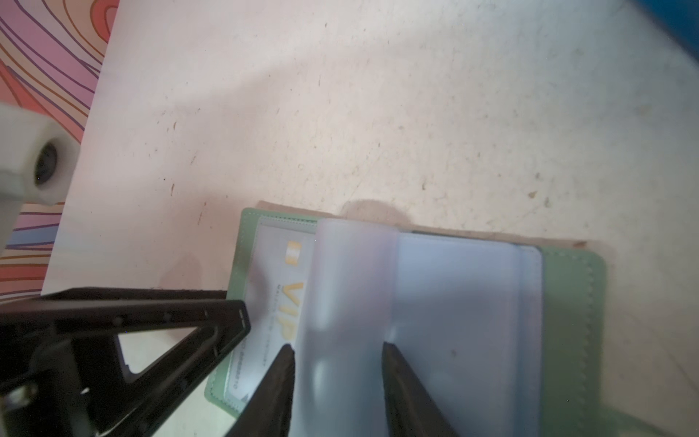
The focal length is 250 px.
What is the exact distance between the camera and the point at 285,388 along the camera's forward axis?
0.075m

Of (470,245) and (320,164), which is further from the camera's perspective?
(320,164)

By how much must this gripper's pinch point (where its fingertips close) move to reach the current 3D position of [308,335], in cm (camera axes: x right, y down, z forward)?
(-1.0, -0.5, 0.6)

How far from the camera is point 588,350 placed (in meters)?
0.071

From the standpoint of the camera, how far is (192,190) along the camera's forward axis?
201 mm

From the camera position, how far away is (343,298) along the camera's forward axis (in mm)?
97

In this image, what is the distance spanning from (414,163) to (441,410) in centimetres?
8.9

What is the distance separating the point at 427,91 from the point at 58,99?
0.598m

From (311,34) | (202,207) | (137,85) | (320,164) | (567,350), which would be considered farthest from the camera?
(137,85)

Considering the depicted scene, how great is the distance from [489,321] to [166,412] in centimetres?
12.4

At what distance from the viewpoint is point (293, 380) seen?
0.287 ft

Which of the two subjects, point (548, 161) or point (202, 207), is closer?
point (548, 161)

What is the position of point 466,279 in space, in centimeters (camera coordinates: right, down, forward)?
(4.7, 2.1, 8.6)

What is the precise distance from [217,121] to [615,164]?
9.04 inches

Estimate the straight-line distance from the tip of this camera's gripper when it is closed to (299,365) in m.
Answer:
0.016

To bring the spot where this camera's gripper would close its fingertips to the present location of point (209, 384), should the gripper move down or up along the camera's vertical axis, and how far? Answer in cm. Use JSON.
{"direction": "down", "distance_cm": 4.0}

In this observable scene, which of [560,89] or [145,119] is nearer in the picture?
[560,89]

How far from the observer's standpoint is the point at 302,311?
0.111 metres

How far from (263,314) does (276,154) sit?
0.091 m

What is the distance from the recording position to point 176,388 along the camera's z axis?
0.334 feet

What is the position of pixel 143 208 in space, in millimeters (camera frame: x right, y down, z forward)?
(-189, -8, 241)

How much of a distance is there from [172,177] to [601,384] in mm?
282

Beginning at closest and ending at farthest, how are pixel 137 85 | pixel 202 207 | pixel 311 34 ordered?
1. pixel 311 34
2. pixel 202 207
3. pixel 137 85

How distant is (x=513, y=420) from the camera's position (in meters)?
0.075

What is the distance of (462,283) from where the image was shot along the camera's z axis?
3.41 inches

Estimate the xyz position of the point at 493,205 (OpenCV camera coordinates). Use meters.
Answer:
(0.061, -0.004, 0.093)

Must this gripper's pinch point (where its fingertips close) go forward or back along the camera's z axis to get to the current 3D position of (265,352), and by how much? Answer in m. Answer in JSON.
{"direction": "forward", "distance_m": 0.031}
